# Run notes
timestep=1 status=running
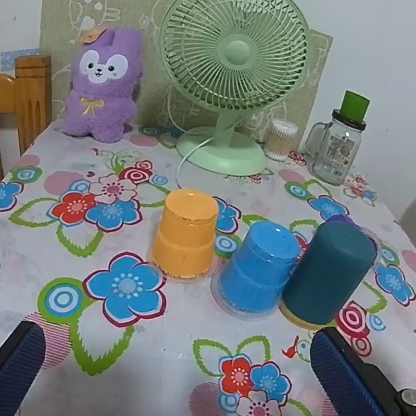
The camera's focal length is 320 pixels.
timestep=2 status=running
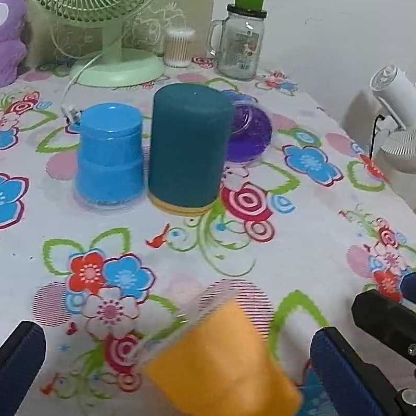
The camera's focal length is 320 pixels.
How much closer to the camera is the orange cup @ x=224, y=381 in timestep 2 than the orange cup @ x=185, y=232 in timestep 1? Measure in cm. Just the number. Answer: 16.7
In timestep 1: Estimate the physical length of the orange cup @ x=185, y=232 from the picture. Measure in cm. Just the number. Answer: 9.4
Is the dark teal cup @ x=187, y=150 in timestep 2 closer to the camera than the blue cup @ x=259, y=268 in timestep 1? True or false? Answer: True
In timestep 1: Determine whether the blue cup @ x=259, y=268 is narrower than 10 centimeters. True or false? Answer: True
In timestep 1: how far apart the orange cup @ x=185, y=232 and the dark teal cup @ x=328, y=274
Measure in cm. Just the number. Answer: 14.2
